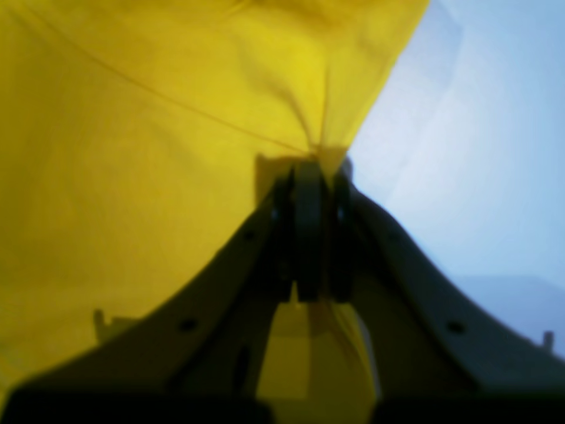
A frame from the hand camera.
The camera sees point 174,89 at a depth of 13.5 cm.
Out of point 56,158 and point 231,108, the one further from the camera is point 56,158.
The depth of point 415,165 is 12.0 cm.
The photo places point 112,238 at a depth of 14.8 cm.
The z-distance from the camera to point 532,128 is 11.0 cm.
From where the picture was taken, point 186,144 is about 13.7 cm away.
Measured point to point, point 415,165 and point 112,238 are 13.0 cm apart.
